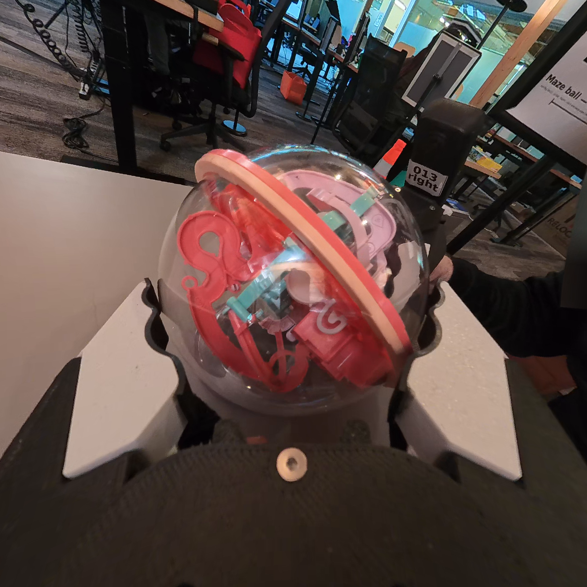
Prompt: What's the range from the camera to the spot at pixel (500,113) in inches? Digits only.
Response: 14.9

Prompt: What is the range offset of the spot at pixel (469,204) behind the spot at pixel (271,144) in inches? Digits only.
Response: 57.8

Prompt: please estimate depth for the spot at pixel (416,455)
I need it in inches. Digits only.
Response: 2.6

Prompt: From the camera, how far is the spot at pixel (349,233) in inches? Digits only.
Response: 4.1

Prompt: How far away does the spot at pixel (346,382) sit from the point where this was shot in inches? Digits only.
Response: 4.2

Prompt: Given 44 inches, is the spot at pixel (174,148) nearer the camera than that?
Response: No

